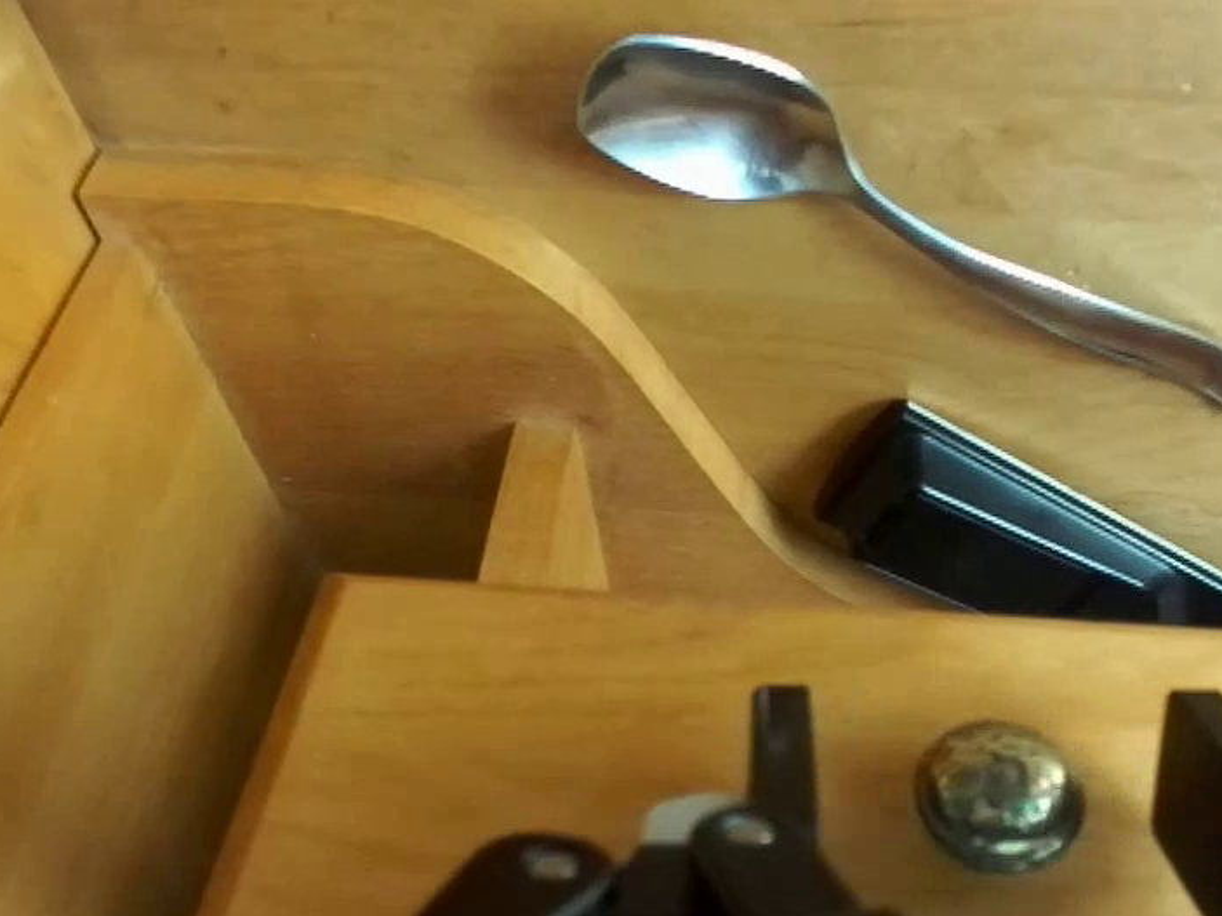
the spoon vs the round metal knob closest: the round metal knob
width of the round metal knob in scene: 0.8 in
